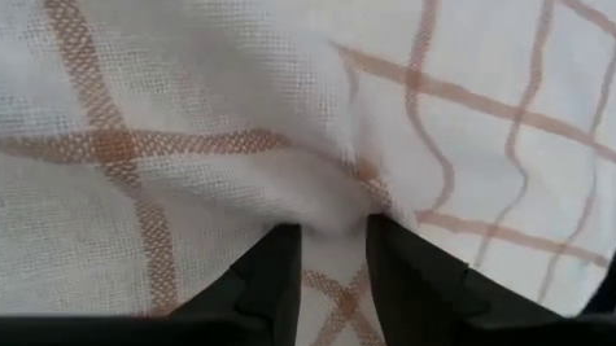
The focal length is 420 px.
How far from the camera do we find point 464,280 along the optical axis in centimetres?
7.0

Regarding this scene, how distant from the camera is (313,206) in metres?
0.103

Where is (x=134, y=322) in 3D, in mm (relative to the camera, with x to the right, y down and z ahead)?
(-14, 12, 34)

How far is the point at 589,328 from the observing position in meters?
0.038

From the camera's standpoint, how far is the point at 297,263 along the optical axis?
86 millimetres

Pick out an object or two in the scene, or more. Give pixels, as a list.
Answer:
- cloth (206, 96)

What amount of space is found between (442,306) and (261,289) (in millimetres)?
28

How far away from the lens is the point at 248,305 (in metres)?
0.060

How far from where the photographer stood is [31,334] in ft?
0.111

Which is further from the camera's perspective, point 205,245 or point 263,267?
point 205,245

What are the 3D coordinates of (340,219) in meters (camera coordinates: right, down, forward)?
(0.008, 0.012, 0.108)

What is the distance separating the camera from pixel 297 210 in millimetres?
102

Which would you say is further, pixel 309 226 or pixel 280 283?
pixel 309 226

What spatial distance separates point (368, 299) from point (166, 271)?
53 millimetres

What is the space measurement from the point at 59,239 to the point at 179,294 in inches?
1.13

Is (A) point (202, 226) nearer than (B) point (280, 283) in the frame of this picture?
No

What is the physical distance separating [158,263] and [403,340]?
0.055m

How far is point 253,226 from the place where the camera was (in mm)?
100
